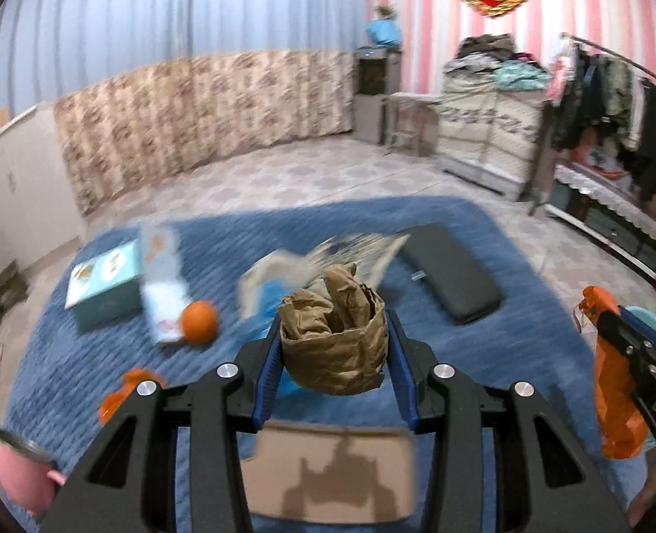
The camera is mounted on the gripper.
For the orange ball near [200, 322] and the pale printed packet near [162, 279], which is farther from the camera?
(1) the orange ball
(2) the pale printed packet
2
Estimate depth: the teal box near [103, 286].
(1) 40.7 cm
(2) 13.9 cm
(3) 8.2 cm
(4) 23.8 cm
4
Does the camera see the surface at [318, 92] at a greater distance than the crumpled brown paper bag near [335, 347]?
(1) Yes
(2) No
1
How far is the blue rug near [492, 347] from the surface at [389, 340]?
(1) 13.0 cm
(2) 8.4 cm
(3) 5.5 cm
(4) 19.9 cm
4
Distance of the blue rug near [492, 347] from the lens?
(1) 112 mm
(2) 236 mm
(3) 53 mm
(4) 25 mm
2
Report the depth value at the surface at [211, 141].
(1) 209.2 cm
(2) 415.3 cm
1
